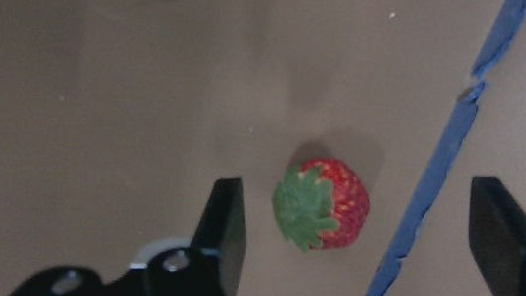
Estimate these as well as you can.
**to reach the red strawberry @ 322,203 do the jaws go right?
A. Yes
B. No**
B.

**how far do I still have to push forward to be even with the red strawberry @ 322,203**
25 millimeters.

